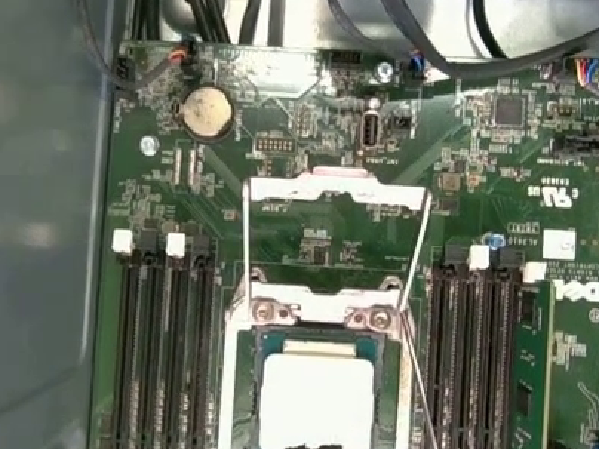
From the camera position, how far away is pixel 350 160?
0.241 metres

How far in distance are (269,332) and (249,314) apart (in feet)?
0.034

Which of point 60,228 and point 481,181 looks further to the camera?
point 481,181

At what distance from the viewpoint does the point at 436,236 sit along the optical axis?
240 mm

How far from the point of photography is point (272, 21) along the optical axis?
0.258 m

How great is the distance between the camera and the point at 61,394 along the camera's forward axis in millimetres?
209

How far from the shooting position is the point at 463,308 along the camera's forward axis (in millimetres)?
235

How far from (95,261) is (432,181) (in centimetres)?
13.9

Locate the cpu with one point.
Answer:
(315,403)

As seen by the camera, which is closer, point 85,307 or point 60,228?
point 60,228

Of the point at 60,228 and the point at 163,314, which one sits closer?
the point at 60,228

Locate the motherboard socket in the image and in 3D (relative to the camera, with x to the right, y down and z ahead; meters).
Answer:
(245, 423), at (-0.022, 0.079, 0.233)

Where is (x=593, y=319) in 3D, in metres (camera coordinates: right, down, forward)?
(0.118, 0.038, 0.239)

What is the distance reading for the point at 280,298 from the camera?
0.230m

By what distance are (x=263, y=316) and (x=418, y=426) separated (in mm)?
76

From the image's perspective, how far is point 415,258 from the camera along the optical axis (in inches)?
9.29

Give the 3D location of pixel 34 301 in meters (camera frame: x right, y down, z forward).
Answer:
(-0.085, 0.025, 0.184)

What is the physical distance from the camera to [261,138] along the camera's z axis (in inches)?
9.46

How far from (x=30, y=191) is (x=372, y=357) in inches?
5.44
